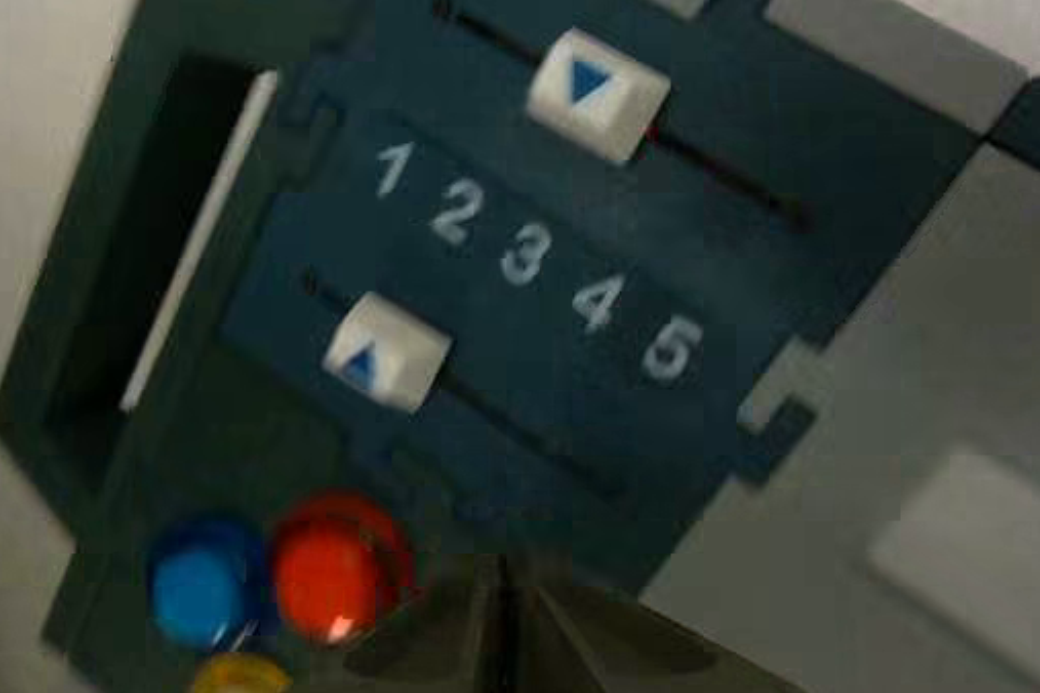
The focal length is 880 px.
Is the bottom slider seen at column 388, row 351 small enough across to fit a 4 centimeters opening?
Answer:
Yes
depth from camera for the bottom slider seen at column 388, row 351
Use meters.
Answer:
0.152 meters
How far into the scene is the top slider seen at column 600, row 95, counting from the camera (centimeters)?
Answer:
12.9 centimeters
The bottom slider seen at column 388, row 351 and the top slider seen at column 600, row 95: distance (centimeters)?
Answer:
5.4 centimeters
